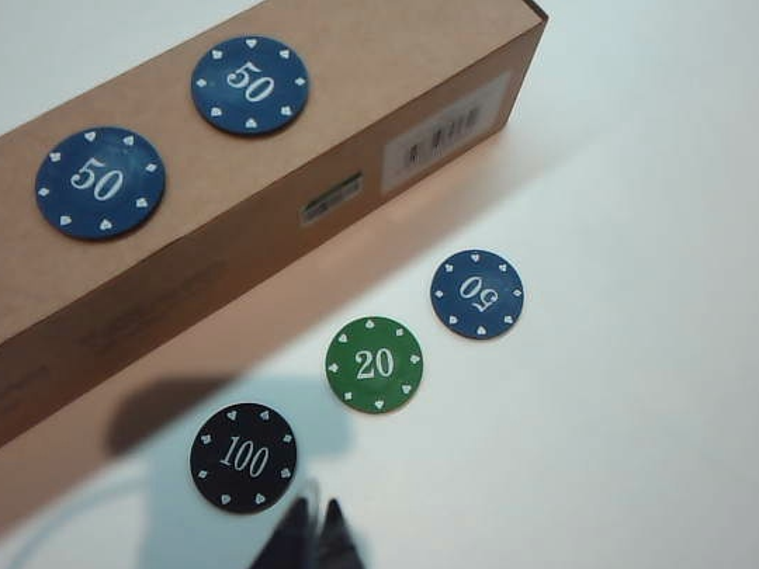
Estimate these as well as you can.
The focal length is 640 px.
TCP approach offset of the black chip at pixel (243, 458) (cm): 11.0
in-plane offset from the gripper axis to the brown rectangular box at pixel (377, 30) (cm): 0.8 right, then 4.4 up
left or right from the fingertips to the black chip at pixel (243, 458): left
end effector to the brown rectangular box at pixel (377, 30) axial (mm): 175
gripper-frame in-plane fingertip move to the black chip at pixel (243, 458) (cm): 4.1 left, then 9.8 down
